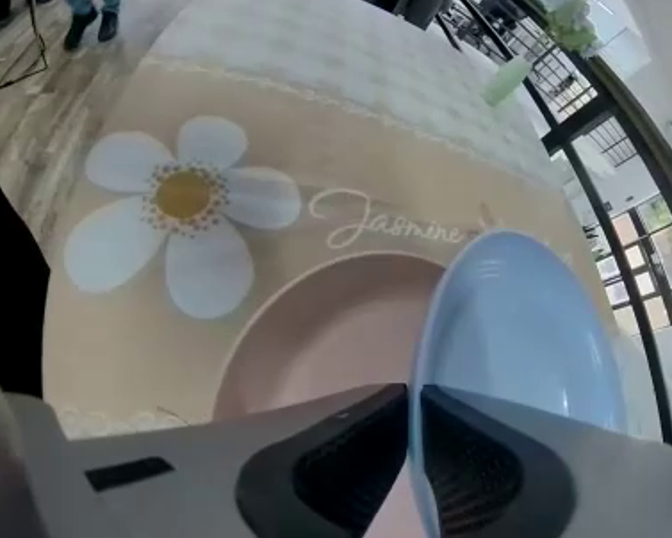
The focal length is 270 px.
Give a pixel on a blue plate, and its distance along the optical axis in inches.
(521,334), 6.1 inches
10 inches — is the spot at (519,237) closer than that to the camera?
yep
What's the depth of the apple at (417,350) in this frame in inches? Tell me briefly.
I don't see an apple.
